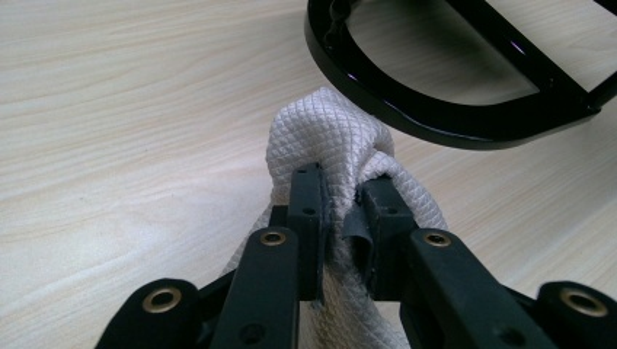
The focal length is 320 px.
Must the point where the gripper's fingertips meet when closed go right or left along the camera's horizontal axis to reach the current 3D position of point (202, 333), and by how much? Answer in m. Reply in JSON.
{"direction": "left", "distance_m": 0.031}

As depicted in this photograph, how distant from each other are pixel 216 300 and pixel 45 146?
0.205m

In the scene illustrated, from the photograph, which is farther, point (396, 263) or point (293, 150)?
point (293, 150)

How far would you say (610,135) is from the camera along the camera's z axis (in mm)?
294

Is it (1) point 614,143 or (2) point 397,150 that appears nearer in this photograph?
(2) point 397,150

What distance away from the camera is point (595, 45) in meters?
0.377

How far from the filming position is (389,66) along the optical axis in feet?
0.956

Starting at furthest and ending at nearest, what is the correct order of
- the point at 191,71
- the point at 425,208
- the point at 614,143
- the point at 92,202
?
the point at 614,143 > the point at 191,71 > the point at 92,202 > the point at 425,208

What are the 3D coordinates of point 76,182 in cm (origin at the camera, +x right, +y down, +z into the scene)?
(-14.1, 0.5, 19.1)

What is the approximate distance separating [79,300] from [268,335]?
0.162 meters

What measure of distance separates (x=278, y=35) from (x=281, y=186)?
21.6 cm

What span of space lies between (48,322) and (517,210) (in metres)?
0.296

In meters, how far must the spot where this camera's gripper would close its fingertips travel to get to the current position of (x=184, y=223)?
0.115

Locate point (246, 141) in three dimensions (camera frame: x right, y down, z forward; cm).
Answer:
(-4.3, -2.3, 22.5)

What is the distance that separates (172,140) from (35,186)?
0.267 ft

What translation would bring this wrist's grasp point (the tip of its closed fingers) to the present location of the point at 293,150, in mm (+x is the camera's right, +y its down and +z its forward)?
(-16, -15, 6)

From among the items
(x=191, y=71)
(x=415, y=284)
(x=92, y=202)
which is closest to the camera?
(x=415, y=284)

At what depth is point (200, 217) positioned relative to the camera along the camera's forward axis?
191 millimetres

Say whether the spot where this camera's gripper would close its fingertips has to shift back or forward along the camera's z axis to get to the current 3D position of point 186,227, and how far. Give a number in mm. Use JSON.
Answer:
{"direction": "forward", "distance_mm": 74}

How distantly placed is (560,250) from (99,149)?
32.3cm

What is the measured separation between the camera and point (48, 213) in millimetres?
179

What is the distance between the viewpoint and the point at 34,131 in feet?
0.669

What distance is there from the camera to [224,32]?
0.933 ft

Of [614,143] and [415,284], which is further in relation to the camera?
[614,143]

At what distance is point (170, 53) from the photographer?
0.261m

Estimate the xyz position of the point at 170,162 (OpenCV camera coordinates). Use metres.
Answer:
(-0.090, -0.008, 0.208)

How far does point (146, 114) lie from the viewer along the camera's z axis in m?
0.225
